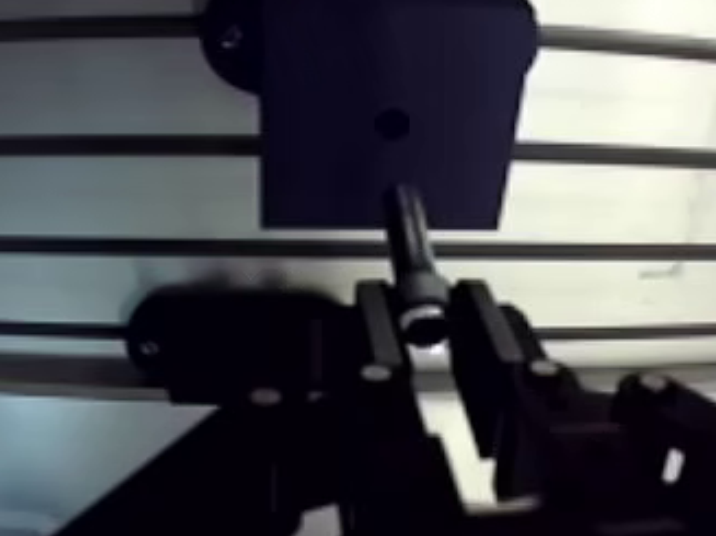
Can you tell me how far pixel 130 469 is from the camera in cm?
42.1

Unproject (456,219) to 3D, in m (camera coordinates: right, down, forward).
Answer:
(0.030, -0.015, 0.257)

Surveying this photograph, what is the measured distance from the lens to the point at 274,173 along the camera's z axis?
0.793 ft

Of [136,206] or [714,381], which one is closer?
[136,206]

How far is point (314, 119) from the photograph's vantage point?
0.232 meters

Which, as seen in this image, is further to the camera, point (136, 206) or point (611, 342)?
point (611, 342)

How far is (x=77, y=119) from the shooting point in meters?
0.302

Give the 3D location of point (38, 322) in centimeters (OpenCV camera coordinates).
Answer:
(-15.0, 2.7, 37.5)

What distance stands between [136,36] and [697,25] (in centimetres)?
21.0

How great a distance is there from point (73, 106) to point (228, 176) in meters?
0.067

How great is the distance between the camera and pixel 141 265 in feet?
1.152

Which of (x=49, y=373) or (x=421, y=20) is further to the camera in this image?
(x=49, y=373)

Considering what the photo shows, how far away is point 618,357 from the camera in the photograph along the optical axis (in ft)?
1.331

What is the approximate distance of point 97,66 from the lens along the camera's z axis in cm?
29.0

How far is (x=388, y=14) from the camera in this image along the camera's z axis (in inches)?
8.45

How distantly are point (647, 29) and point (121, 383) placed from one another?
11.02 inches

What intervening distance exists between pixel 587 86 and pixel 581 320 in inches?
4.91

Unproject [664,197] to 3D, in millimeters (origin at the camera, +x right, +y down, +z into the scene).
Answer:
(133, -29, 346)

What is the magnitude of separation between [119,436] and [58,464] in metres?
0.047

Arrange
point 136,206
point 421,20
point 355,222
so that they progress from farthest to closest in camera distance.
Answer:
point 136,206, point 355,222, point 421,20

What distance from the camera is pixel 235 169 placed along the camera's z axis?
0.324m

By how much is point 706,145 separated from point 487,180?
0.453 ft

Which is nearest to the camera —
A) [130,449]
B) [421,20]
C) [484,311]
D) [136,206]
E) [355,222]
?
[484,311]
